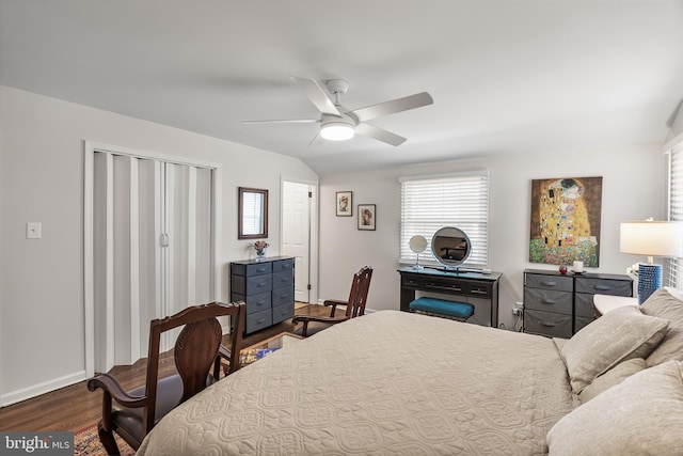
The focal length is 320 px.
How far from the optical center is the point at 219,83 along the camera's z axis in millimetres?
2346

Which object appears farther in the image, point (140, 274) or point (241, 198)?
point (241, 198)

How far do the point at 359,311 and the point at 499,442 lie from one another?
2.05 m

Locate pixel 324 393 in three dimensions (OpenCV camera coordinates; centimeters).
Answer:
(-7, 71, 138)

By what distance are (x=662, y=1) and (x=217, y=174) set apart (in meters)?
3.81

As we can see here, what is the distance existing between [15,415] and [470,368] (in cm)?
311

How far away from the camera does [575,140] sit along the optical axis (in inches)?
133

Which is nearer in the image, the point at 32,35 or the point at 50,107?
the point at 32,35

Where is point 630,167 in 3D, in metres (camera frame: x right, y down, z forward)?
(2.98, -0.63, 3.31)

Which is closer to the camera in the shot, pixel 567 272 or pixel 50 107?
pixel 50 107

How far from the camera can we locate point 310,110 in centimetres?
281

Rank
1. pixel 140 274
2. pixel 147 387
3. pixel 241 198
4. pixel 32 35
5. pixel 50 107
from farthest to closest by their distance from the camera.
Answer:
pixel 241 198, pixel 140 274, pixel 50 107, pixel 32 35, pixel 147 387

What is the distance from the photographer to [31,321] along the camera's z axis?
8.29 feet

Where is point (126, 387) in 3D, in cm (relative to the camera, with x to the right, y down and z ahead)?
(-182, 135, 271)

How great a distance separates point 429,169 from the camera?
4488 millimetres

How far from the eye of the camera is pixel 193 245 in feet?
12.1

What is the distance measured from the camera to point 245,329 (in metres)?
3.82

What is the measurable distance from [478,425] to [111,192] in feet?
11.0

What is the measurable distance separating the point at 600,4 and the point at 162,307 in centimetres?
409

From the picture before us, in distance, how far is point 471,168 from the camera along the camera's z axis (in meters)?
4.16

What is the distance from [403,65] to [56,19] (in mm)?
1879

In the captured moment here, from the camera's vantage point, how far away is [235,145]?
4059mm

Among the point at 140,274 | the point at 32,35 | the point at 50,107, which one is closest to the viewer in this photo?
the point at 32,35
